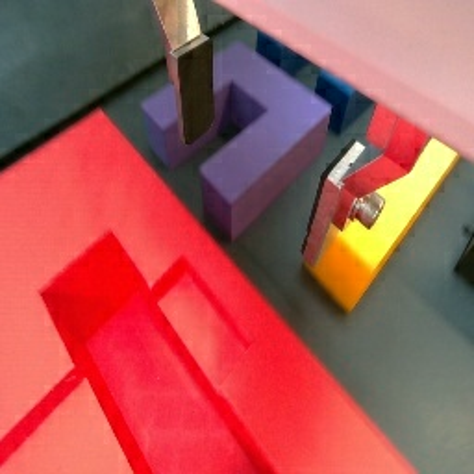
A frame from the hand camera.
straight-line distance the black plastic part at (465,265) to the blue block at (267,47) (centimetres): 20
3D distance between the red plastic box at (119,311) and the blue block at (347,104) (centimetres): 20
